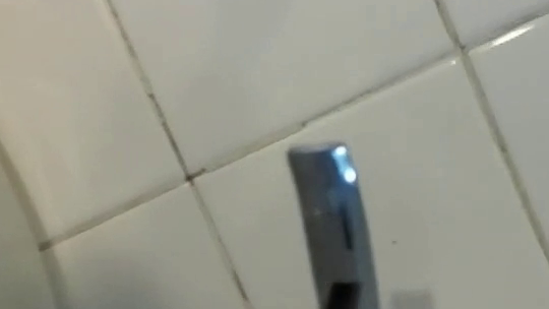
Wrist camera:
1. Could you estimate how far the surface at [123, 78] is from the camera?
11.8 inches
2. nearer the camera? the silver metal spoon seen at [334, 229] or the surface at [380, 88]
the silver metal spoon seen at [334, 229]
3. I want to know how far the surface at [129, 276] is from the camera.
11.9 inches
4. What depth does the camera see the surface at [362, 166] at?
10.7 inches
5. distance from the surface at [380, 88] to the silver metal spoon seen at [334, 229]?
3.9 inches
6. is the camera less than 20 inches away from the surface at [544, 39]
True or false?
true
7. Please tell me the depth of the surface at [307, 96] as seen from the camera.
11.0 inches
8. Distance of the surface at [271, 11] from the lens?
11.1 inches
